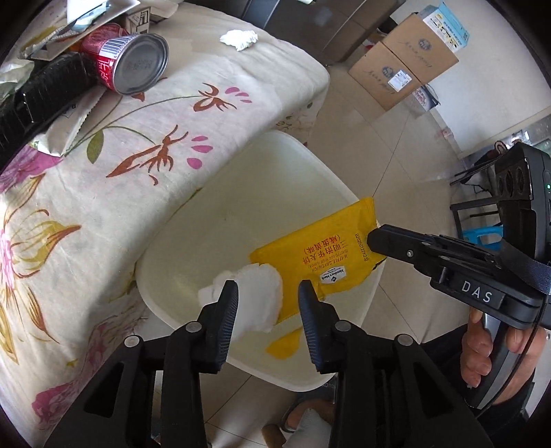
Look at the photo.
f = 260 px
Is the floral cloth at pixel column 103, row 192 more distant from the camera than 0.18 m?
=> no
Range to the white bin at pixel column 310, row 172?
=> 0.250 m or so.
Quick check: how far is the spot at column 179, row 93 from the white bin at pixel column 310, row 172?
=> Straight line: 0.173 m.
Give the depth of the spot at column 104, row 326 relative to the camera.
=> I'd estimate 0.132 m.
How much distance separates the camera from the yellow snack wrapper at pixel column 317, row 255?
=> Depth: 0.170 m.
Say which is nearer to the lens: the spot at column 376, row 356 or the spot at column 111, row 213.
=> The spot at column 376, row 356, by the look of it.
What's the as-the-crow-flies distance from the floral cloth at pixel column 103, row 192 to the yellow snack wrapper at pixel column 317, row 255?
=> Around 0.160 m.
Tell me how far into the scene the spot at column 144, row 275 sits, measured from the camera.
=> It's about 0.139 m away.
